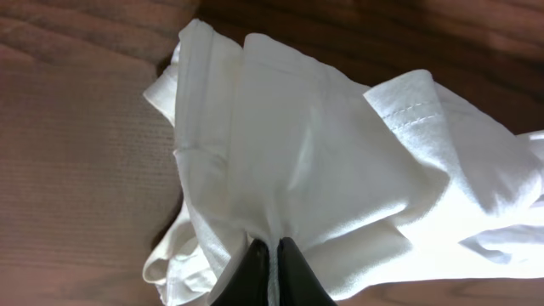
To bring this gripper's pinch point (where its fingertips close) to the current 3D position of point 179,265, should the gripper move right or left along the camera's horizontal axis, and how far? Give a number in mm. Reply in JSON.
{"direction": "left", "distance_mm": 72}

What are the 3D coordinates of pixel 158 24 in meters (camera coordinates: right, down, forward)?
(-0.065, -0.073, 0.155)

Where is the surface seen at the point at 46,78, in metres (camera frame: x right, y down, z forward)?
(-0.136, -0.045, 0.162)

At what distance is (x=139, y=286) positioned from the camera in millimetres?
263

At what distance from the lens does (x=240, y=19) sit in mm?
158

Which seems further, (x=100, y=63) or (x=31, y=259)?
(x=31, y=259)

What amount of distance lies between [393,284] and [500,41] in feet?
0.819

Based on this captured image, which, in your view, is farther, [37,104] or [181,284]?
[181,284]

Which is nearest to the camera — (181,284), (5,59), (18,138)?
(5,59)

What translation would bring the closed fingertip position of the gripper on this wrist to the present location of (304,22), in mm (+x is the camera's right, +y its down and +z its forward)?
(19, -111, 67)

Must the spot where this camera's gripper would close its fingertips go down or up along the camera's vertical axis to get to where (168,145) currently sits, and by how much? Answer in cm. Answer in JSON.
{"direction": "up", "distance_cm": 3.9}

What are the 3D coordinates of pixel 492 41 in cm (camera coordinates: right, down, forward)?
(14.3, -7.4, 17.9)

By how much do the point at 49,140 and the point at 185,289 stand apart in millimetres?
145

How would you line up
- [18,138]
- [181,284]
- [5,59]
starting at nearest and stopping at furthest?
1. [5,59]
2. [18,138]
3. [181,284]

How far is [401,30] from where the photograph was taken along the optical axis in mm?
170

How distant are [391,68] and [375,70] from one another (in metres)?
0.011

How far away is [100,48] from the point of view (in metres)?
0.158

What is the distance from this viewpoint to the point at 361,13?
16.3 cm

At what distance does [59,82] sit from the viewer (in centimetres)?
16.4

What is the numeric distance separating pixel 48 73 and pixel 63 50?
0.058 feet

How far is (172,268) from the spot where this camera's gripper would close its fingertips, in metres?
0.150

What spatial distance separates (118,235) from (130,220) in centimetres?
2.0

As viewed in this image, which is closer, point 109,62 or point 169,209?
point 109,62

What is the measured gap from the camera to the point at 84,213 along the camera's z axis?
21.4cm

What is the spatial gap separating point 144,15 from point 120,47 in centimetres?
2.4

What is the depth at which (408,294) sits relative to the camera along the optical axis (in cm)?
31.5

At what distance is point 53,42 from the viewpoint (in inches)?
6.06
